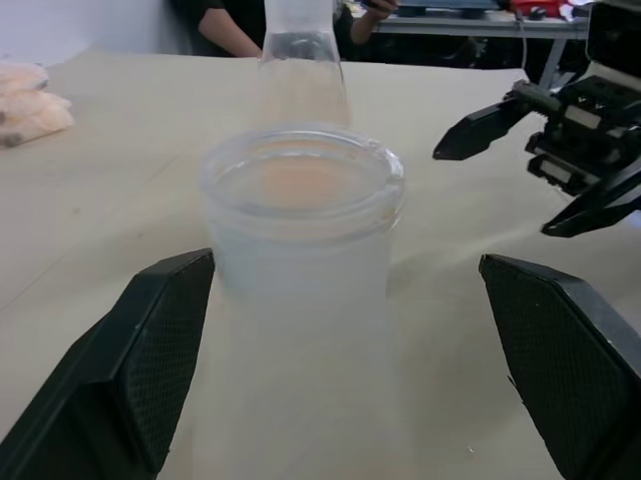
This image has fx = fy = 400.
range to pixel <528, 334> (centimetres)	8
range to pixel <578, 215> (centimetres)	20
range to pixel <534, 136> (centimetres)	23
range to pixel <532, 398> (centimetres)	8
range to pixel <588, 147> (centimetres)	21
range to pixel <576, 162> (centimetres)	22
